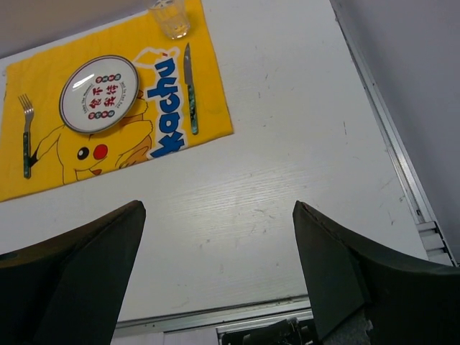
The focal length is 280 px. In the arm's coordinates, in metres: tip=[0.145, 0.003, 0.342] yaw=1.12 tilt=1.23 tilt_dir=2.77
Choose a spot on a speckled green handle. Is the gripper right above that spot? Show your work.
Speckled green handle: at (194, 120)
Where the gripper would land: (273, 253)
Offset right in the picture ≈ -0.146 m
Offset up in the picture ≈ 0.259 m
Picture right, in the arm's axes = (cos(yaw), sin(yaw)) = (cos(1.12), sin(1.12)) = (0.436, 0.900)
Picture up, in the arm's axes = (-sin(yaw), cos(yaw)) = (-0.900, 0.436)
Move = offset right × picture right + offset up × picture up = -0.146 × (0.436, 0.900) + 0.259 × (-0.900, 0.436) = (-0.297, -0.018) m
Goal = tip + move = (0.145, 0.003) + (-0.297, -0.018) = (-0.152, -0.015) m
Distance to move = √((-0.297)² + (-0.018)²) = 0.298 m
Lined up (within 0.02 m)? 0.298 ≥ 0.02, so no
